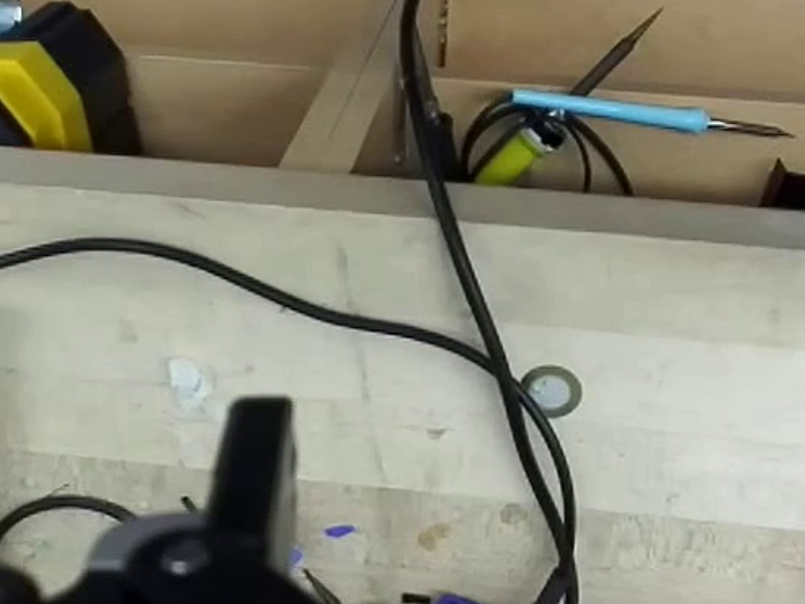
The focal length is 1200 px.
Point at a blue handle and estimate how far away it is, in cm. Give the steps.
Position in the image: (653, 116)
Edge pixels: (511, 100), (709, 122)
Size in the image = √((709 − 511)² + (122 − 100)²) = 199 px
Physical size ≈ 12.5 cm
Distance from the camera = focal length × physical size / size in the image = 1200 × 12.5 / 199 = 75.4 cm
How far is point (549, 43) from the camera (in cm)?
109.2
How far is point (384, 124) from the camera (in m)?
0.677
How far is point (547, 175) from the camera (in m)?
0.778
